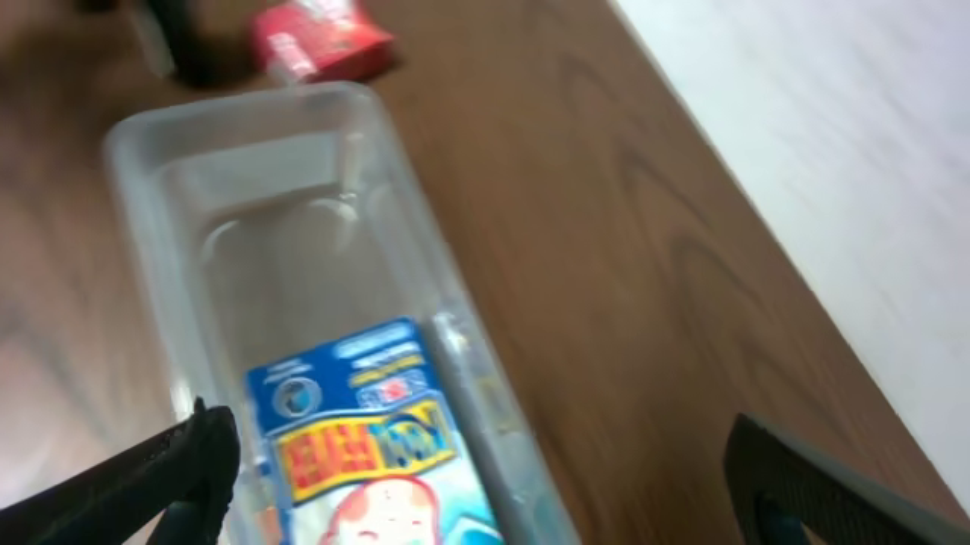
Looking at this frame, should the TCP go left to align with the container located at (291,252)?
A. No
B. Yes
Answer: B. Yes
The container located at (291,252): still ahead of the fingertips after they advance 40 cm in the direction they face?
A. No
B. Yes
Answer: A. No
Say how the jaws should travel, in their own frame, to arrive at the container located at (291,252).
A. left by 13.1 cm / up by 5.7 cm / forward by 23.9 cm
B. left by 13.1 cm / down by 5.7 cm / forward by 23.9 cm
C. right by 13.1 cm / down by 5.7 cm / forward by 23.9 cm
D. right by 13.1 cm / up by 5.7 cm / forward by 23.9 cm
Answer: B. left by 13.1 cm / down by 5.7 cm / forward by 23.9 cm
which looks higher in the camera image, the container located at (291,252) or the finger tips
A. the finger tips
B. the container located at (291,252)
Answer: B. the container located at (291,252)
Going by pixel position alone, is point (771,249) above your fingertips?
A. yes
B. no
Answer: A. yes
